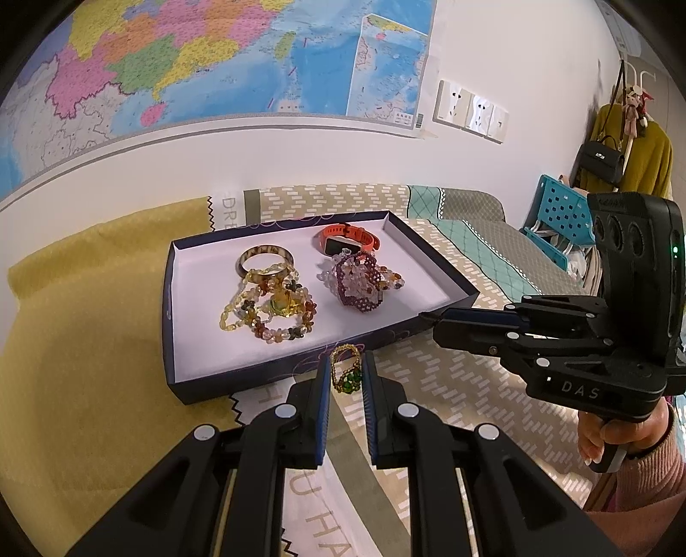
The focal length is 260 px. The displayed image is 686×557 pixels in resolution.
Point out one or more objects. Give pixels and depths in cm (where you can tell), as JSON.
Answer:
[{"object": "dark box tray", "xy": [171, 309], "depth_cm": 19.4}, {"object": "map", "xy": [214, 55]}, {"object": "blue chair", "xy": [558, 215], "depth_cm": 64.6}, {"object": "purple beaded bracelet", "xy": [357, 282]}, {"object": "brown bangle", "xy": [265, 258]}, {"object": "yellow cloth", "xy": [85, 363]}]

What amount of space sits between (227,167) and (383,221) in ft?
0.787

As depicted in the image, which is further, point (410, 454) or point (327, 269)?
point (327, 269)

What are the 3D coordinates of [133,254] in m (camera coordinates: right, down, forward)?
(-0.291, -0.057, 0.276)

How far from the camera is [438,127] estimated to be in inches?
15.81

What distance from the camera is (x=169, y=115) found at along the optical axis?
21.9 centimetres

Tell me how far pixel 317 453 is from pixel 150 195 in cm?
38.2

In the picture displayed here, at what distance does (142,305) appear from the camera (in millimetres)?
216

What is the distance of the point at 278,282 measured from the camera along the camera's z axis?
0.245m

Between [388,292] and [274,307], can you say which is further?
[388,292]

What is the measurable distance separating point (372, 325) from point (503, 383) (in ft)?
0.467

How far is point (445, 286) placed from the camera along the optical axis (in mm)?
299

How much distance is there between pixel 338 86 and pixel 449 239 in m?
0.297

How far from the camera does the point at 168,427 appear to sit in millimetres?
140

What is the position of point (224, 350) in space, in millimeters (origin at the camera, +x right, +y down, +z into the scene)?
(-98, 45, 197)

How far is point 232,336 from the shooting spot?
8.18 inches

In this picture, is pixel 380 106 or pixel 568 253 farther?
pixel 568 253

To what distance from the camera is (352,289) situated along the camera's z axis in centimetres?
26.0
